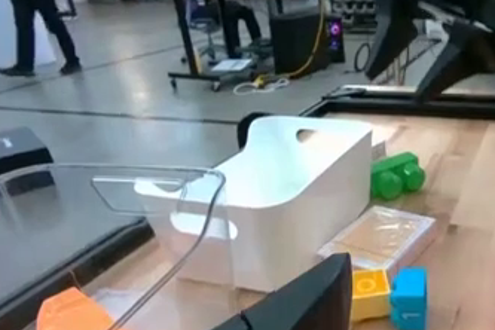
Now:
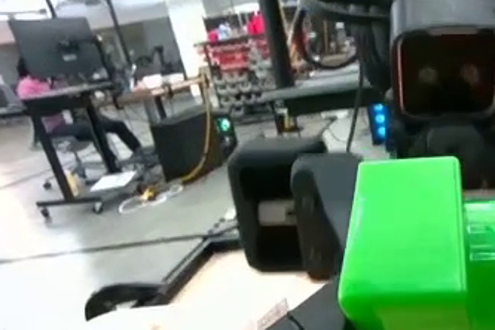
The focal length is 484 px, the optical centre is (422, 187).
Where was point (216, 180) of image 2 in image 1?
[319, 80]
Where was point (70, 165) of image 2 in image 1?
[203, 44]
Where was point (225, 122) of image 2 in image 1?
[335, 27]
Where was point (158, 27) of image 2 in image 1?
out of view
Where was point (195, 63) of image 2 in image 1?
out of view
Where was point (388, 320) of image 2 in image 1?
moved
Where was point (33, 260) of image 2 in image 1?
[161, 121]
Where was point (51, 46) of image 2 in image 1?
out of view
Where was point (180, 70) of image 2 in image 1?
out of view
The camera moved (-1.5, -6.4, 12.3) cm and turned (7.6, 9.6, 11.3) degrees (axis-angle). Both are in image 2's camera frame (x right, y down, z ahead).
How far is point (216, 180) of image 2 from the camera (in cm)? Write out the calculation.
Match in image 1: (319, 80)
Lens distortion: small
Corrected for the turn = (319, 80) rotated by (-7.6, -9.6, -11.3) degrees = (220, 173)
Parallax in y = 173 - 180 = -7 px, too small to triangulate
Estimated depth ≈ 396.1 cm
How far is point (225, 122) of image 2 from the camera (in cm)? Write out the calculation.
Match in image 1: (335, 27)
Lens distortion: small
Corrected for the turn = (335, 27) rotated by (-7.6, -9.6, -11.3) degrees = (228, 118)
Parallax in y = 118 - 122 = -4 px, too small to triangulate
Estimated depth ≈ 425.1 cm
